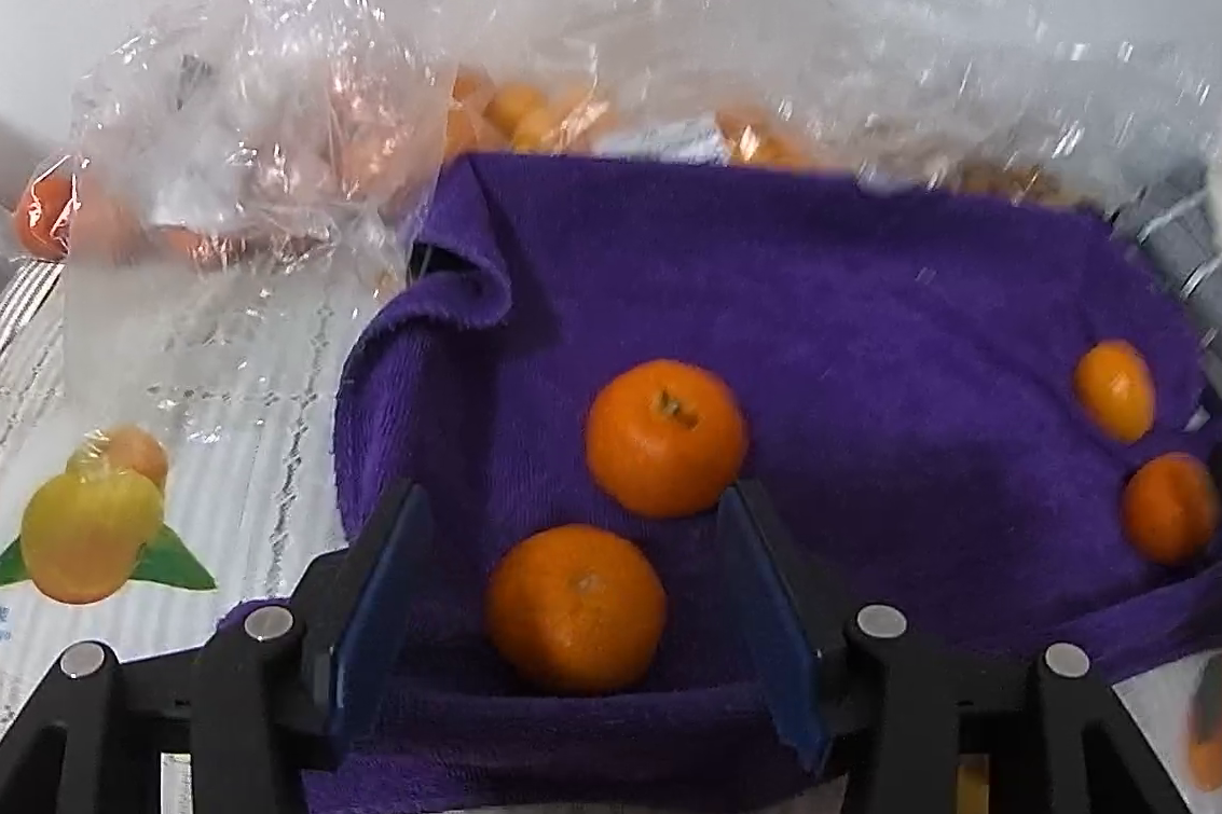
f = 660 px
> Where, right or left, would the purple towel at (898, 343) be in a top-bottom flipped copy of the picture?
right
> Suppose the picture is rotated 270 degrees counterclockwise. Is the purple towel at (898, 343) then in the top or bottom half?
bottom
